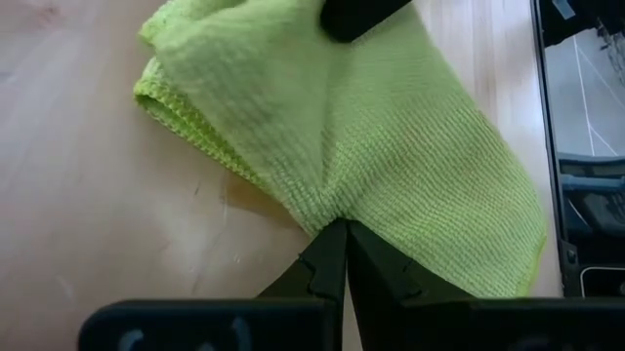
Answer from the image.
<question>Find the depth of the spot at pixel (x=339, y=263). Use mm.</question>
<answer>73</answer>
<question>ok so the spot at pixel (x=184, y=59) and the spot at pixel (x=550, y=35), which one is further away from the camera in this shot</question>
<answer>spot at pixel (x=550, y=35)</answer>
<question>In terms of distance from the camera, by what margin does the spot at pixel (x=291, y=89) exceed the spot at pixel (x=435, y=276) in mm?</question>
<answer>46</answer>
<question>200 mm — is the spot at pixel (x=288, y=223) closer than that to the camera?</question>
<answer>Yep</answer>
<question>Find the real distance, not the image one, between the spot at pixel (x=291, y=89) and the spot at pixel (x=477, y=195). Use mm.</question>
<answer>92</answer>
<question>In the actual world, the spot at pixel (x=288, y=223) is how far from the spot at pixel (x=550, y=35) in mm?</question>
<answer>245</answer>
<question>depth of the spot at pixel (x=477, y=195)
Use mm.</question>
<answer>138</answer>
